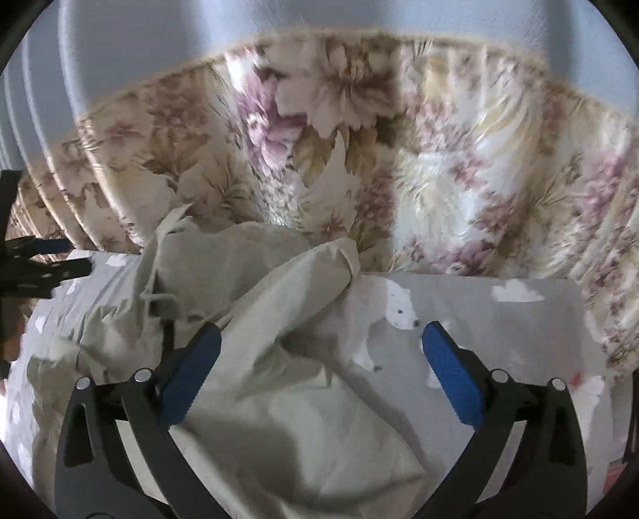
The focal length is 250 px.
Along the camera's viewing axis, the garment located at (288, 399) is 17.7 centimeters out.
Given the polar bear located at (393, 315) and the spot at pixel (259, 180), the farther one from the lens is the spot at pixel (259, 180).
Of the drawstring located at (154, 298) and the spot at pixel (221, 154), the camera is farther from the spot at pixel (221, 154).
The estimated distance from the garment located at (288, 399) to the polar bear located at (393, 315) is 12.3 centimeters.
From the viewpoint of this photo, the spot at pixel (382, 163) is 31.2 centimeters away.
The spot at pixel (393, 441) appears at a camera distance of 14.3 centimeters.
